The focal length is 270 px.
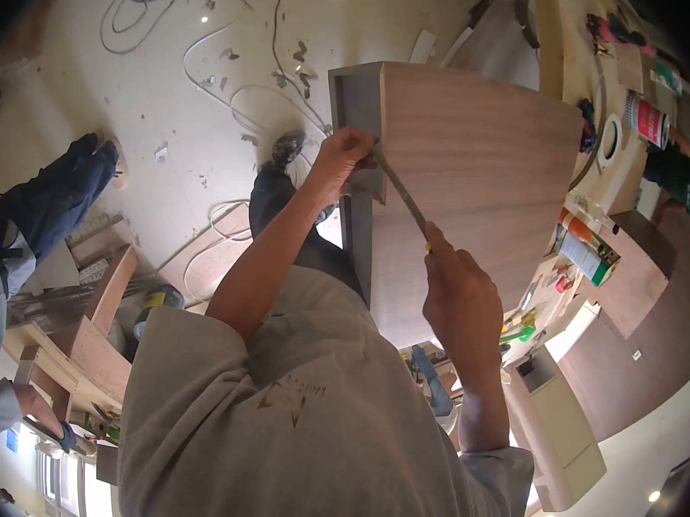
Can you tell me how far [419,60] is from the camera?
93.6 centimetres

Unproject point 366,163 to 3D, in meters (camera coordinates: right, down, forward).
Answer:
(0.038, -0.160, 0.425)

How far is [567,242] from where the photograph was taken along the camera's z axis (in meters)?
0.74

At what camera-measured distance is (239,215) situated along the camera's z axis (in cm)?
122.2

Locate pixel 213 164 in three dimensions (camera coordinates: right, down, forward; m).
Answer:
(-0.588, -0.434, 1.034)

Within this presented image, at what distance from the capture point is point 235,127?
3.143ft

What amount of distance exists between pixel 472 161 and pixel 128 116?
129.3 cm

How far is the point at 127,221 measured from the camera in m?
1.03

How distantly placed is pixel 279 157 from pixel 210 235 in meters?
0.56

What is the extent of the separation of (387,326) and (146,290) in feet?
4.73

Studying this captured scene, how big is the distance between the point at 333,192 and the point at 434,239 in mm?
176

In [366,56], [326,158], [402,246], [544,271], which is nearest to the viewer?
[326,158]

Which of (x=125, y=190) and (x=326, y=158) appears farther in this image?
(x=125, y=190)

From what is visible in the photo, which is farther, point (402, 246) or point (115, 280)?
point (115, 280)

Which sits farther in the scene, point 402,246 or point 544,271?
point 544,271

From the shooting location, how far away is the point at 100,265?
1034 mm

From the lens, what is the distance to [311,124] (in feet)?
3.52

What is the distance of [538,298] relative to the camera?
0.96 metres

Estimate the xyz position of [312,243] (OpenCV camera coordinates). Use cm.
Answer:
(-12.5, -5.8, 102.7)

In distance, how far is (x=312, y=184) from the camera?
0.37 meters

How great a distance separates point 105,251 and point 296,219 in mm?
1417

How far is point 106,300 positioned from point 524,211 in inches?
61.14

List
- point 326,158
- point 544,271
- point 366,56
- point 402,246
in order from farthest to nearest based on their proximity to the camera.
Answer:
point 366,56
point 544,271
point 402,246
point 326,158
